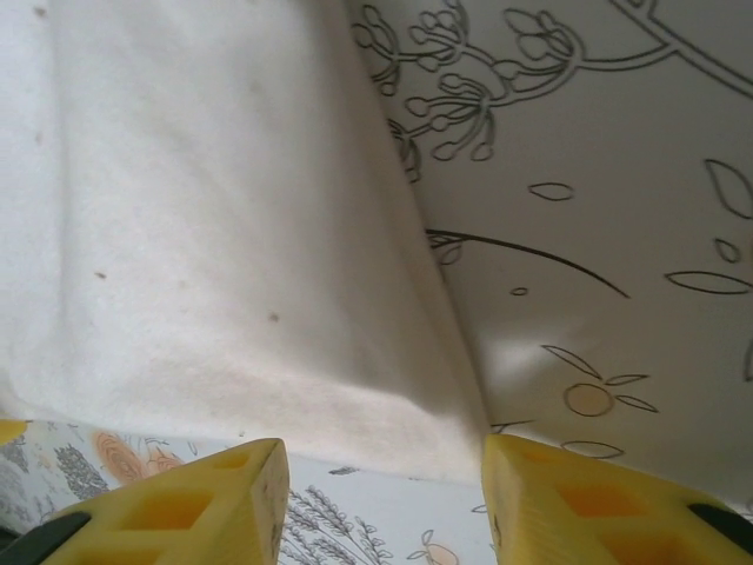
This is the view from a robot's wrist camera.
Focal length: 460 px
<question>How far must you still advance to be level with the cloth located at (220, 276)?</question>
<answer>29 mm more.</answer>
<question>Which side would I find the cloth located at (220, 276) on relative to my fingers, left or right?</question>
<answer>Left, no doubt.</answer>
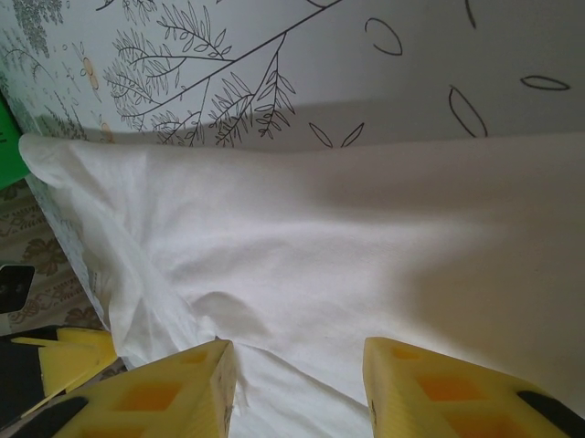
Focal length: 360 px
<question>How far must you still advance to be level with the cloth located at (441, 246)?</question>
<answer>6 mm more.</answer>
<question>Which side would I find the cloth located at (441, 246) on relative to my fingers, left or right?</question>
<answer>Right, no doubt.</answer>
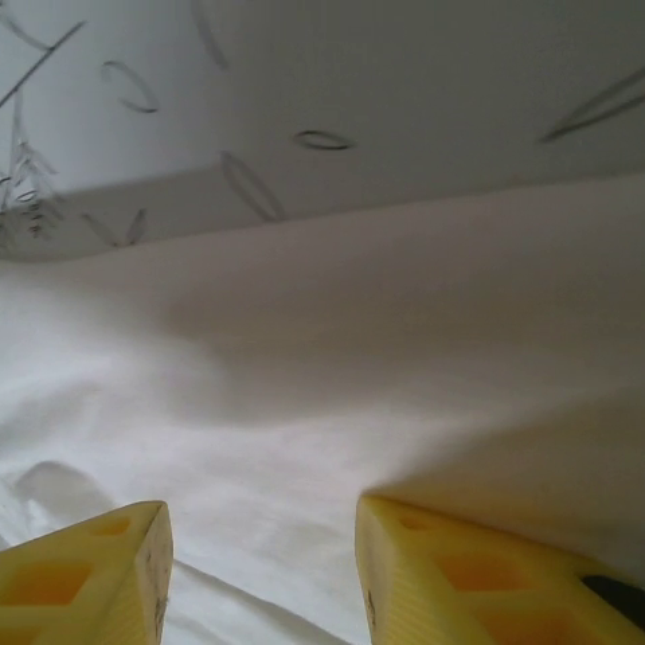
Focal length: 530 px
<question>Which side would I find the cloth located at (464, 356) on relative to my fingers, left or right?</question>
<answer>Right, no doubt.</answer>
